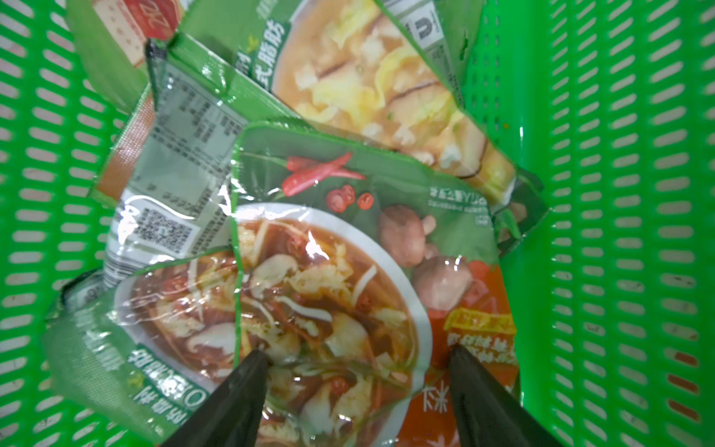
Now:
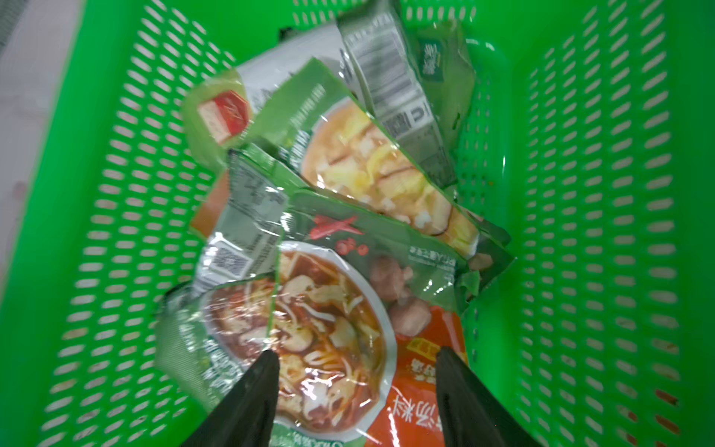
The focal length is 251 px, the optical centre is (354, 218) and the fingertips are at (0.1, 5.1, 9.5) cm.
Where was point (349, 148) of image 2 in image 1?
[348, 53]
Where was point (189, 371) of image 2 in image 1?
[113, 395]
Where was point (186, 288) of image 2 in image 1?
[94, 276]
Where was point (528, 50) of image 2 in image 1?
out of view
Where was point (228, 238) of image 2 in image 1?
[156, 193]
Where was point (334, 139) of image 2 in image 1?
[324, 37]
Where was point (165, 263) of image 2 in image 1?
[64, 247]
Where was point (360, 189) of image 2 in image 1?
[365, 114]
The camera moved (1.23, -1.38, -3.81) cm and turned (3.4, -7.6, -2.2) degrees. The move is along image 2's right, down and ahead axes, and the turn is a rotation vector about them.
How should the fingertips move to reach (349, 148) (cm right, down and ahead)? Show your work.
In image 1: (348, 53)
Lens distortion: small
Corrected for the turn = (348, 53) rotated by (-3.4, 7.6, 2.2) degrees = (387, 73)
Disparity in y = 73 − 148 = -75 px
Pixels from centre = 73 − 218 = -145 px
Depth = (focal length × move down − pixels from centre × move ahead) ÷ disparity = (251 × (-1.38) − (-145) × (-3.81)) ÷ (-75) = (-346.38 − 552.45) ÷ (-75) = -898.83 ÷ (-75) = 12.0 cm
Right of the camera ≈ -0.2 cm
Down from the camera ≈ -3.1 cm
From the fingertips = (right, down, depth) − fingertips = (-0.2, -3.1, 12.0) − (0.1, 5.1, 9.5) = (-0.3, -8.2, 2.5) cm
Between the fingers? no
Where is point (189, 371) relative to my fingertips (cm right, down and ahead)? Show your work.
In image 1: (113, 395)
Lens distortion: small
Corrected for the turn = (113, 395) rotated by (-3.4, 7.6, 2.2) degrees = (156, 389)
Disparity in x = 156 − 189 = -33 px
Pixels from centre = 156 − 354 = -198 px
Depth = (focal length × move right − pixels from centre × move ahead) ÷ disparity = (251 × 1.23 − (-198) × (-3.81)) ÷ (-33) = (308.73 − 754.38) ÷ (-33) = -445.65 ÷ (-33) = 13.5 cm
Right of the camera ≈ -8.9 cm
Down from the camera ≈ 7.7 cm
From the fingertips = (right, down, depth) − fingertips = (-8.9, 7.7, 13.5) − (0.1, 5.1, 9.5) = (-9.0, 2.6, 4.0) cm
Between the fingers? no
